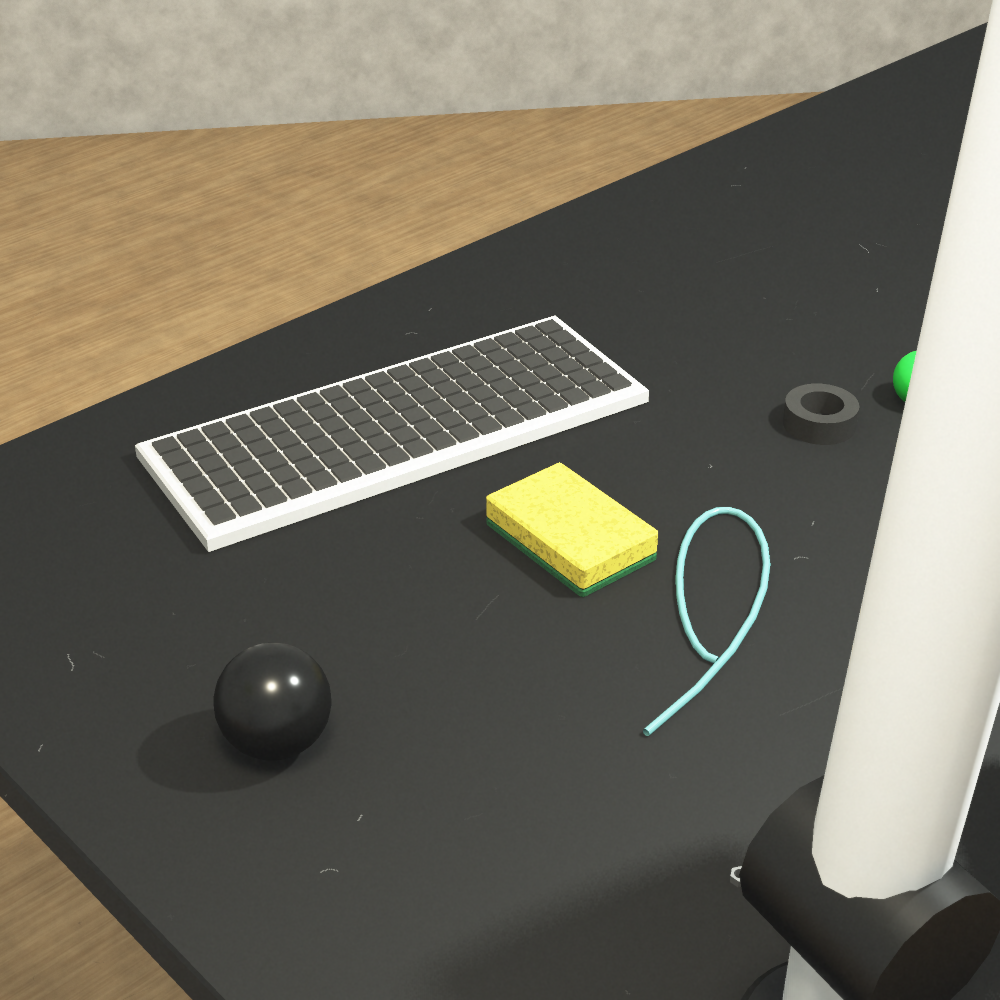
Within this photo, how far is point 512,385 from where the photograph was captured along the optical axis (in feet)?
4.147

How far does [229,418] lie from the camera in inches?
48.32

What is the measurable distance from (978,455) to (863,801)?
166 mm

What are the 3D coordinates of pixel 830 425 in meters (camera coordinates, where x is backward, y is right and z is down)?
(-1.221, 0.239, -0.054)

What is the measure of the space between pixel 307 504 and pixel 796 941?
0.538 m

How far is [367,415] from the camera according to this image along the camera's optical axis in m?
1.231

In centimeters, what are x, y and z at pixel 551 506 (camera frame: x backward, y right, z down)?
(-112.8, 3.4, 0.4)

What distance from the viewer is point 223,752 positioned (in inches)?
38.41

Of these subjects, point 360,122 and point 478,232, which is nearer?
point 478,232

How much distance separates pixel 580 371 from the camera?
1.280 m

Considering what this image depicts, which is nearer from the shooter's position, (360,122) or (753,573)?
(753,573)

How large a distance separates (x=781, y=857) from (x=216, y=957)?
311mm

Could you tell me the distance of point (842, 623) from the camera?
106.9cm

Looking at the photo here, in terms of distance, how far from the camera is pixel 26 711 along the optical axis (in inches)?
39.49

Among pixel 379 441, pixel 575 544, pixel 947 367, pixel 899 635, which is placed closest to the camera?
pixel 947 367

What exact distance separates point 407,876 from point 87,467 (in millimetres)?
452

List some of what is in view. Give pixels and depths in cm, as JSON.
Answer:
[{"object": "ball", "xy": [272, 701], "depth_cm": 92.9}, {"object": "keyboard", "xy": [383, 430], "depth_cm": 121.5}]

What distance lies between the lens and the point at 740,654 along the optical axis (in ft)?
3.430
